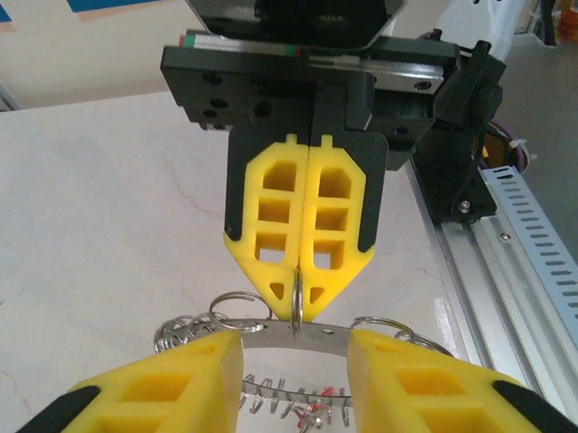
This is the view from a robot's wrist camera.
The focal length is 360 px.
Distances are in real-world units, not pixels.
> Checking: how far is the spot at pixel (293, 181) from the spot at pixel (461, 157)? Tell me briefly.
341 millimeters or so.
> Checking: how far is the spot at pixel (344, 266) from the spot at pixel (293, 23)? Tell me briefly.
75 millimeters or so.
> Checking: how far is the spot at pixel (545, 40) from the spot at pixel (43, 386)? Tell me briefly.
828 millimeters or so.
